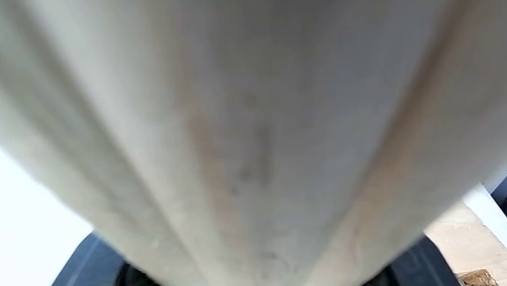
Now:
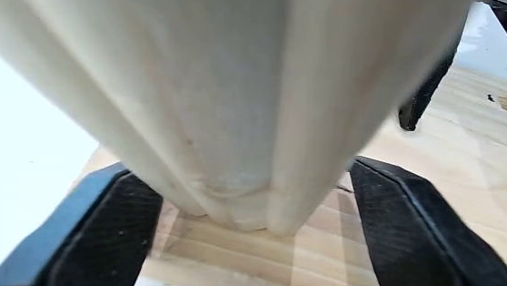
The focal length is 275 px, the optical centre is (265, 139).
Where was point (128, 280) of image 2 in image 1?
on the gripper
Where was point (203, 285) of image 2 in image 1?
out of view
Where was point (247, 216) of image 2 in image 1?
out of view
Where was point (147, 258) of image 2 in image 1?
out of view
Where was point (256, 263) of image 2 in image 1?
out of view
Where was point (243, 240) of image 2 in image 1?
out of view
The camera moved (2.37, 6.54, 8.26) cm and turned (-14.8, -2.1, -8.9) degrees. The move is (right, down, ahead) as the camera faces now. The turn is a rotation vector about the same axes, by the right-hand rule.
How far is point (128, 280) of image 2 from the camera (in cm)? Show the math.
Match in image 1: it moves with the camera, so can't triangulate
Estimated depth ≈ 6.6 cm
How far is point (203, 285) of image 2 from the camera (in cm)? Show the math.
Match in image 1: out of view, so can't triangulate
Estimated depth ≈ 7.8 cm
